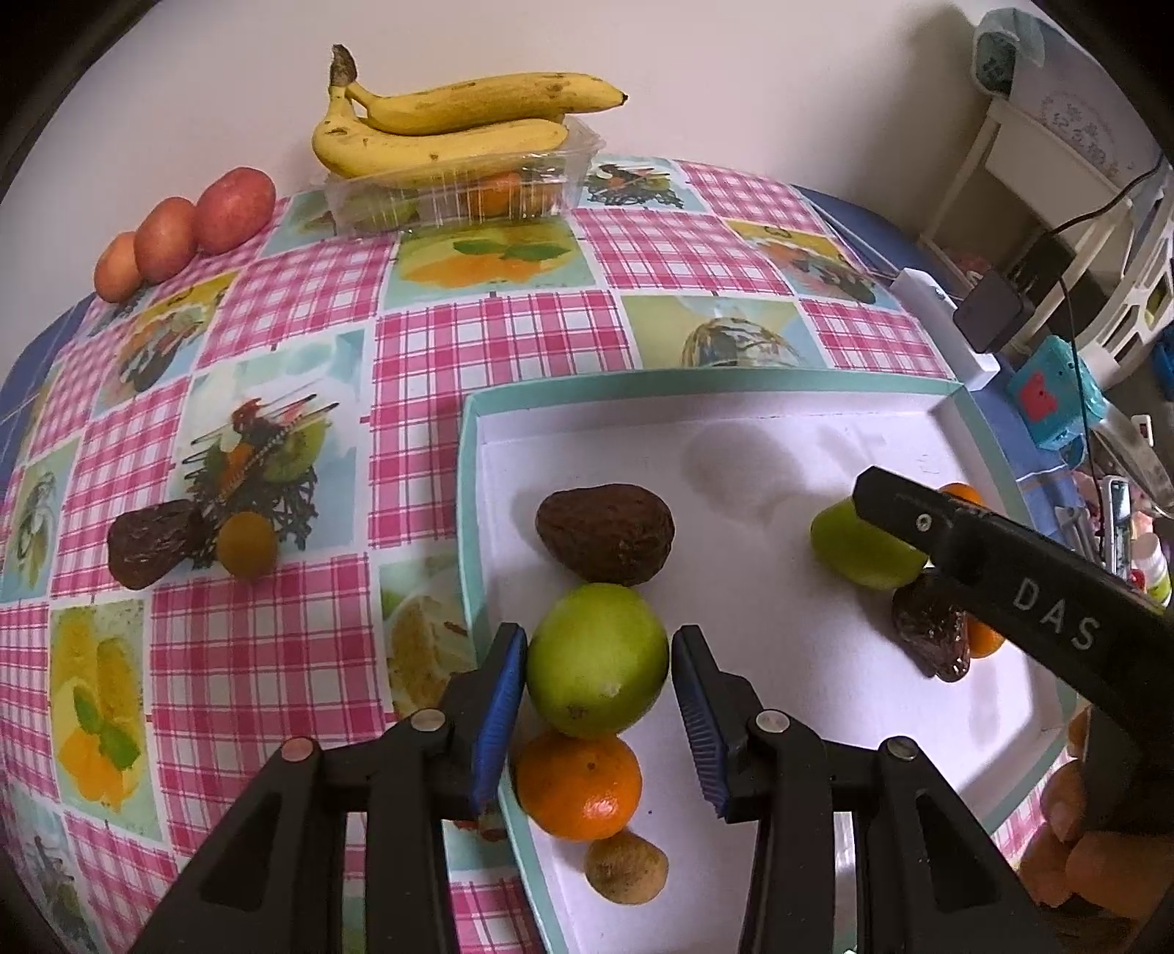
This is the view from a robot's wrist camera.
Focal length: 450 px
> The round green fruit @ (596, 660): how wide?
around 0.038 meters
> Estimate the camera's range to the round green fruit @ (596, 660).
around 0.100 meters
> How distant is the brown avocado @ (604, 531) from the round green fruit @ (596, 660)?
around 0.049 meters
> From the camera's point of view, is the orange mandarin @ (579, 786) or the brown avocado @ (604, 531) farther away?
the brown avocado
